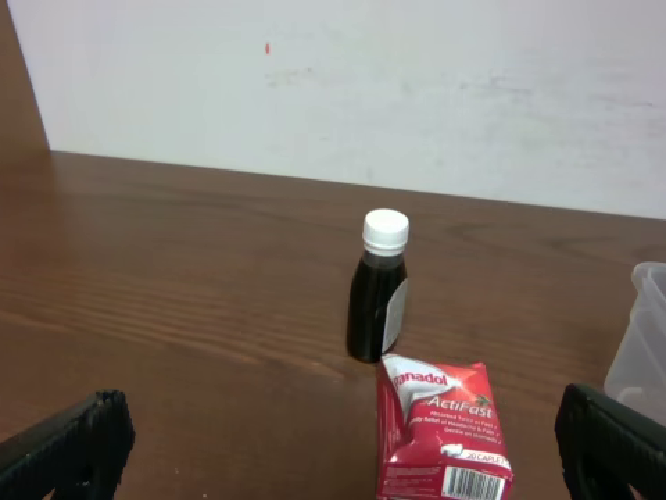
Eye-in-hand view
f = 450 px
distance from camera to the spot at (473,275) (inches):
17.6
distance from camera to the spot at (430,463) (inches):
9.4
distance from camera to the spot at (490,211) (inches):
22.5
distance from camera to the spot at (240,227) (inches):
20.1
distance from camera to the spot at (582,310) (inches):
15.9
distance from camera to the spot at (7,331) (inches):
13.9
